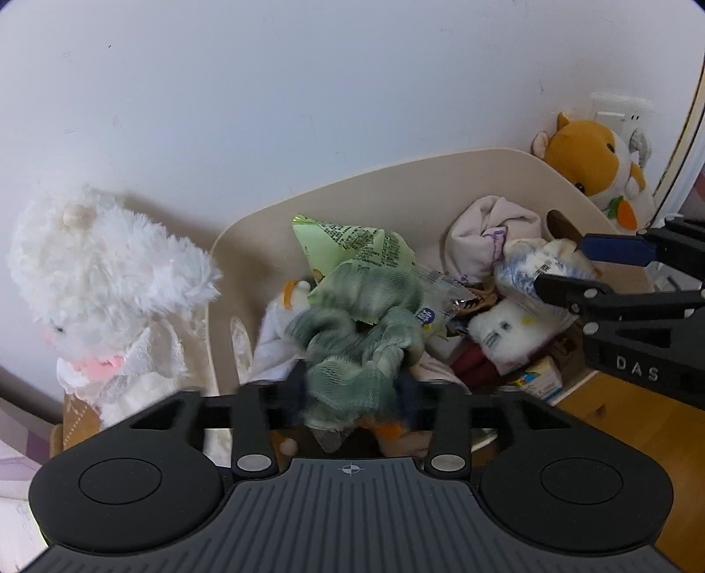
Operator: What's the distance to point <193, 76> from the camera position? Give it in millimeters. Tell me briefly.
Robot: Somewhere near 144 mm.
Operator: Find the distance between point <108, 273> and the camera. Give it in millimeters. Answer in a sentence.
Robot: The depth is 131 mm.
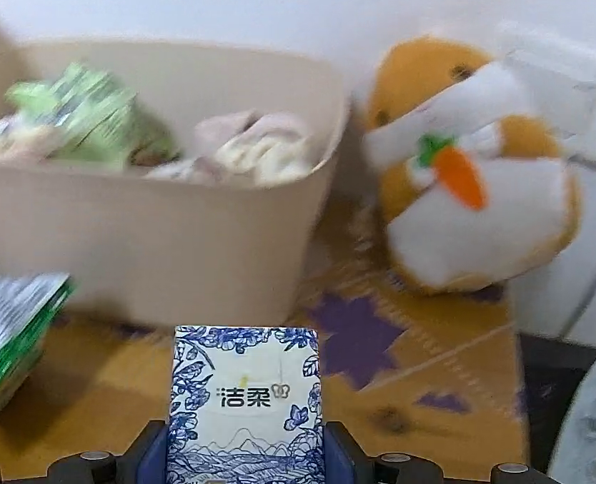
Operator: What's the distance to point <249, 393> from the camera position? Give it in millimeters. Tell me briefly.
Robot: Somewhere near 125 mm.
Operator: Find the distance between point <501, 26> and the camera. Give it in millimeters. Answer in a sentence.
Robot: The depth is 338 mm.
